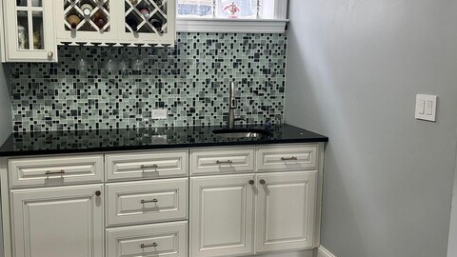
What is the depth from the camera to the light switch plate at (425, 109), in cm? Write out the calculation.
Edges: (425, 94), (425, 121)
Physical size across the view ≈ 12.9 cm
Size in pixels = 121 − 94 = 27 px
Focal length ≈ 410 px
Depth = focal length × physical size / size in pixels = 410 × 12.9 / 27 = 195.9 cm
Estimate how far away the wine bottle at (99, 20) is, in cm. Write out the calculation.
Edges: (93, 12), (106, 24)
Physical size across the view ≈ 11.3 cm
Size in pixels = √((106 − 93)² + (24 − 12)²) = 18 px
Depth = focal length × physical size / size in pixels = 410 × 11.3 / 18 = 257.4 cm
